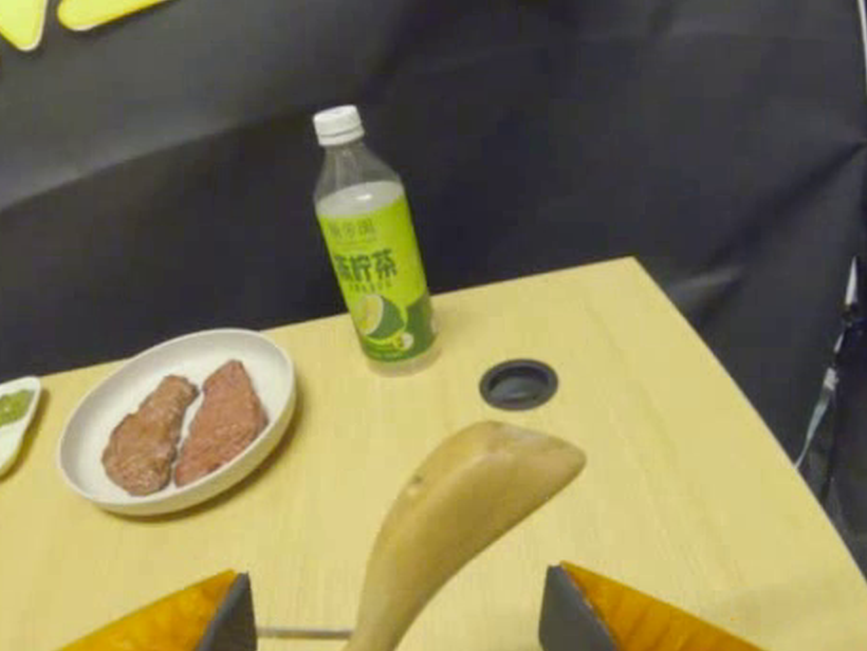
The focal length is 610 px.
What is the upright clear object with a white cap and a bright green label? It is a plastic drink bottle.
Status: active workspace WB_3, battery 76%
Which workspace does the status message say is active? The active workspace is WB_3.
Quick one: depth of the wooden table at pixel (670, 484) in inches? about 11.6 inches
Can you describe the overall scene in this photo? A light wooden table stands in front of a dark hanging backdrop, with a drink bottle, a round dish of brown meat-like pieces and part of another white dish on it. A curved, tan wooden-looking object rises in the foreground between two orange-and-dark gripper fingers.
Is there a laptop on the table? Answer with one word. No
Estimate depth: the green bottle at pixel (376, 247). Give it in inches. about 15.3 inches
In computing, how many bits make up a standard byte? Eight bits
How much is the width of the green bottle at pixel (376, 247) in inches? about 2.4 inches
